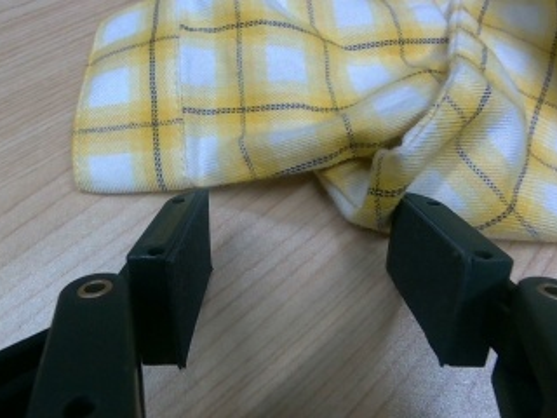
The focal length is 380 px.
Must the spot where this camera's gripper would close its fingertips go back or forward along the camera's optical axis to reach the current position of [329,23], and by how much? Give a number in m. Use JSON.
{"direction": "forward", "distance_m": 0.021}

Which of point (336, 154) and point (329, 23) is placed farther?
point (329, 23)

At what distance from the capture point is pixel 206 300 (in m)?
0.100

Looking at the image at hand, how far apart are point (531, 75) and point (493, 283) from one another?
0.112m

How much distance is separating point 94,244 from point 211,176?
0.039 m

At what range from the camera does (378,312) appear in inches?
3.99

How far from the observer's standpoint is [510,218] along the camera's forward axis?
0.112m

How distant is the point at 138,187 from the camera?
113mm

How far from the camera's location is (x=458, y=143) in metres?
0.111

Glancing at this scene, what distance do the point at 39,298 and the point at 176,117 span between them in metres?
0.064

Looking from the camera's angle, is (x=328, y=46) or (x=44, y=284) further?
(x=328, y=46)

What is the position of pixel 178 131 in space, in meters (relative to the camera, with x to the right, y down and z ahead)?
(-0.030, -0.023, 0.113)

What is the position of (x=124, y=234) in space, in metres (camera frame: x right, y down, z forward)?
(-0.045, 0.007, 0.108)

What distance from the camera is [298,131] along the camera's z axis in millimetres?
110

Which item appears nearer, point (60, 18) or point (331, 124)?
point (331, 124)

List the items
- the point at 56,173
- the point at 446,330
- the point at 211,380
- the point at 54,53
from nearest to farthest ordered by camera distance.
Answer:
the point at 446,330 → the point at 211,380 → the point at 56,173 → the point at 54,53

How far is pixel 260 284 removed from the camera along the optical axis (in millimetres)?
103

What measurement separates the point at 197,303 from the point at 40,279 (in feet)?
0.168

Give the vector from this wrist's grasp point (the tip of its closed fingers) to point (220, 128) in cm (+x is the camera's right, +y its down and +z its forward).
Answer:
(-2.4, -3.1, 0.0)

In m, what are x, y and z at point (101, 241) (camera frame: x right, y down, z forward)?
(-0.051, 0.009, 0.107)

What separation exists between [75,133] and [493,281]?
0.122 meters

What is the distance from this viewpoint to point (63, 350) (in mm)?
51

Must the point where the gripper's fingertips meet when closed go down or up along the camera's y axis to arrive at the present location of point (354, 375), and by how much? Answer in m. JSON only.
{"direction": "down", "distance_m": 0.035}

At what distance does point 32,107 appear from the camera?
0.128 metres

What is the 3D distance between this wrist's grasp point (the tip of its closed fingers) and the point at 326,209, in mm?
10

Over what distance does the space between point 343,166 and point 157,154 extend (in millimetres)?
56

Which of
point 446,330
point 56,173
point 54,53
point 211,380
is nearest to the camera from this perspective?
point 446,330
